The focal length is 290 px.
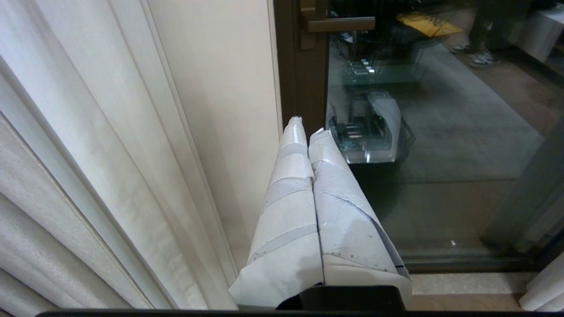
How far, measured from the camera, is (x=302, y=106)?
679mm

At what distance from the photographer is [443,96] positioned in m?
0.710

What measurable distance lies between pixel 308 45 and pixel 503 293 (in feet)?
4.118

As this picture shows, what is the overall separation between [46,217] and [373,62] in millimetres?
739

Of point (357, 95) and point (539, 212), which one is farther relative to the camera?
point (539, 212)

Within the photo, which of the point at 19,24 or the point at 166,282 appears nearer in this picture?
the point at 19,24

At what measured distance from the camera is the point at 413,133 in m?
0.785

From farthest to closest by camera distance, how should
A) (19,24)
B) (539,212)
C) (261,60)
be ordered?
(539,212) → (261,60) → (19,24)

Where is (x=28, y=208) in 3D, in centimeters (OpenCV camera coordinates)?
(-45.4, 7.7, 51.2)

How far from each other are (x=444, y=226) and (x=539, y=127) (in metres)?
0.469

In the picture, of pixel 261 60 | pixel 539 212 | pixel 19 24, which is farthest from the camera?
pixel 539 212

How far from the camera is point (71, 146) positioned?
37.4cm

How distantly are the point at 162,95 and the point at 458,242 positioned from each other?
122.8cm

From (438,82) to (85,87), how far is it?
28.04 inches

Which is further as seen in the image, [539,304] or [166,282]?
[539,304]

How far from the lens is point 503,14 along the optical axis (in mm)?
581

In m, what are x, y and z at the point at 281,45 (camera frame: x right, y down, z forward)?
(-0.001, -0.242, 0.577)

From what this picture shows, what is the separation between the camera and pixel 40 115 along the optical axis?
0.340 metres

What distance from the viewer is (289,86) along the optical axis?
2.105ft

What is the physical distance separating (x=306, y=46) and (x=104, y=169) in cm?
42.7

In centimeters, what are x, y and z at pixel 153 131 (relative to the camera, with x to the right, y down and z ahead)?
(-21.6, -5.7, 48.1)

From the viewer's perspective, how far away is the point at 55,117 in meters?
0.347

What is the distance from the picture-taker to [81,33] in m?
0.342
